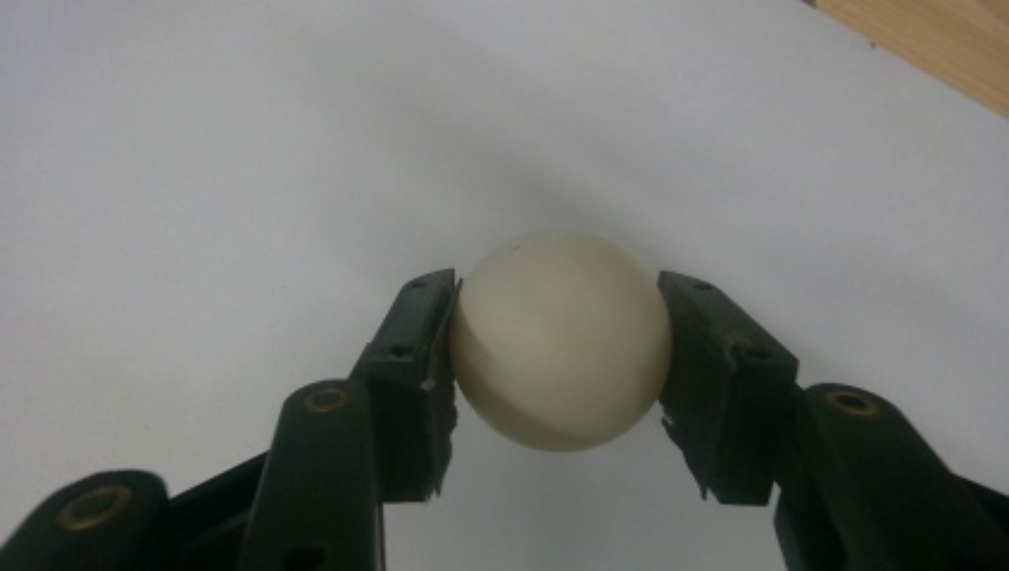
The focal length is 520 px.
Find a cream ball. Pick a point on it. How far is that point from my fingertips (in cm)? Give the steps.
Where the fingertips would meet: at (544, 315), depth ≈ 11.2 cm
Cream ball: at (560, 346), depth ≈ 8.2 cm
Ahead = object depth - fingertip depth = 8.2 - 11.2 = -3.0 cm
Right of the fingertips ≈ 0.0 cm
Down from the fingertips ≈ 0.3 cm
Total distance = √(ahead² + right² + down²) = √((-3.0)² + 0.0² + 0.3²) = 3.0 cm
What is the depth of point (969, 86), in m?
0.24
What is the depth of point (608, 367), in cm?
8.2
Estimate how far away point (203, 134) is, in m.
0.20
